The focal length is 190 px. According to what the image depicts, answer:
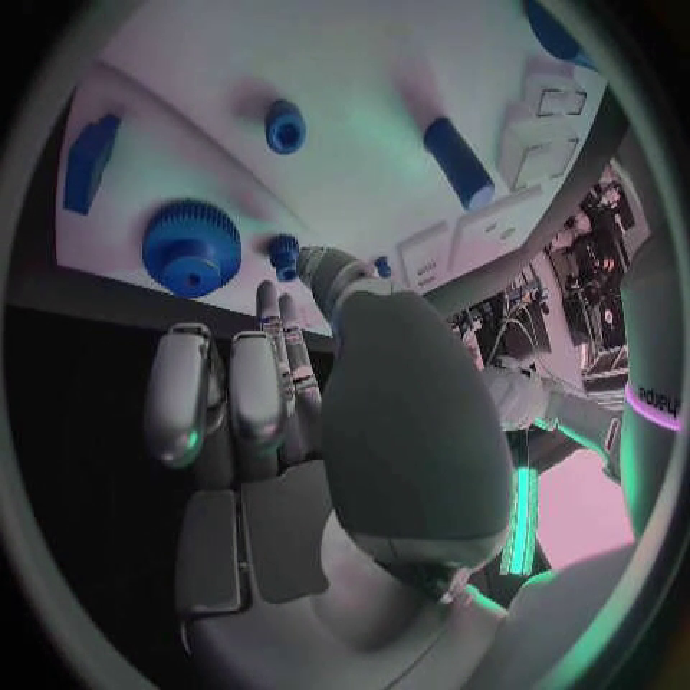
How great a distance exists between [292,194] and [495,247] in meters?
0.290

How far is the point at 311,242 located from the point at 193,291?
86 millimetres

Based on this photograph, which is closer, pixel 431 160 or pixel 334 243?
pixel 431 160

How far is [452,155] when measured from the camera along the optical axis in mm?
65

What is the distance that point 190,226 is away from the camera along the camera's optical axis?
0.073 metres

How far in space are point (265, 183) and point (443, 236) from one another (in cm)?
17.2

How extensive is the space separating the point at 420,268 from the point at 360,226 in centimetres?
12.3

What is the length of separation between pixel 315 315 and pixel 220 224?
0.595ft

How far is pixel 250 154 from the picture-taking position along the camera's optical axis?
66mm

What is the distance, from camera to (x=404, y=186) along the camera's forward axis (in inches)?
4.16

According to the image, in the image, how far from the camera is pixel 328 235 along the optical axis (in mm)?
135

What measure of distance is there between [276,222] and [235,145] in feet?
0.166

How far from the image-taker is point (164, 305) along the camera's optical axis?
13.8 cm

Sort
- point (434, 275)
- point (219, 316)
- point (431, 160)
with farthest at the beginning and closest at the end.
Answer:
point (434, 275), point (219, 316), point (431, 160)

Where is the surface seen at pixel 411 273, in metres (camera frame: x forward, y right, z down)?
(0.231, 0.093, -0.072)

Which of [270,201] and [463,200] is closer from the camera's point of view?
[463,200]

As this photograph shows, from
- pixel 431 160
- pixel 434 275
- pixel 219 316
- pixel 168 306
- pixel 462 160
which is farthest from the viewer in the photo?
pixel 434 275

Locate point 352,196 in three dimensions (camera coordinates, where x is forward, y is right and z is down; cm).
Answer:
(10.7, 0.9, -7.4)

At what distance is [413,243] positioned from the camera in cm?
17.5

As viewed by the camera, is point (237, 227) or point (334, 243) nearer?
point (237, 227)

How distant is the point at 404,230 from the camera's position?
0.153 m

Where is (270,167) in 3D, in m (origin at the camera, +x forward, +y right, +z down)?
(0.075, -0.032, -0.068)

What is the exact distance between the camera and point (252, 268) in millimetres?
140
